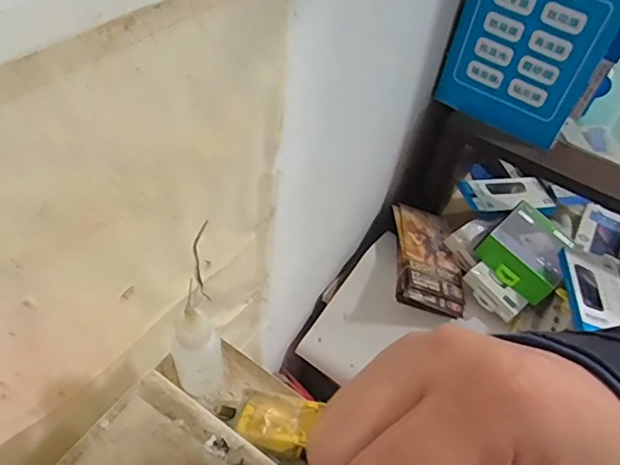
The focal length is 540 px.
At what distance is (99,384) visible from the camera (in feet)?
1.56

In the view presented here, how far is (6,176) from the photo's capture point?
0.981ft

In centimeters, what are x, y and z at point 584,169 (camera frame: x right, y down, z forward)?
(45.0, -10.3, 87.9)

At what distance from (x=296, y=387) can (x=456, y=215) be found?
45.1cm

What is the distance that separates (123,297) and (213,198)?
0.388 ft

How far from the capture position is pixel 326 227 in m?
0.92

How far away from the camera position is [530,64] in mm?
817

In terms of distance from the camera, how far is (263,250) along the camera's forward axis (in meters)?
0.66

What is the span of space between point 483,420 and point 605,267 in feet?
2.97

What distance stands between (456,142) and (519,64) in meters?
0.17

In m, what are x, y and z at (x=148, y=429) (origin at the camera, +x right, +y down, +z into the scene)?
(-0.084, 0.102, 0.277)

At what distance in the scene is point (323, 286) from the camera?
0.98 m

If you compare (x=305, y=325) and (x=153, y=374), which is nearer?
(x=153, y=374)

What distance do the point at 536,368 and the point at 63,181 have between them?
11.66 inches

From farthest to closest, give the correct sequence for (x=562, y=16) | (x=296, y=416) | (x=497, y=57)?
(x=497, y=57) > (x=562, y=16) > (x=296, y=416)

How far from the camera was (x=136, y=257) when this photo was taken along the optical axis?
1.430ft

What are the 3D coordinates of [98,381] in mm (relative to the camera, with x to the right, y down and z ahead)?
(-188, 133, 476)

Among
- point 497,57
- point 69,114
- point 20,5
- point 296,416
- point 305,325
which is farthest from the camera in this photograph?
point 305,325

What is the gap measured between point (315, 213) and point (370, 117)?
7.10 inches

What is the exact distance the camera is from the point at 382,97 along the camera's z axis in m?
0.79

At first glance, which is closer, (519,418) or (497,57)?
(519,418)

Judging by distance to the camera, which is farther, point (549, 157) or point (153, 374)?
point (549, 157)

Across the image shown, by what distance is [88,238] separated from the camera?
380 mm
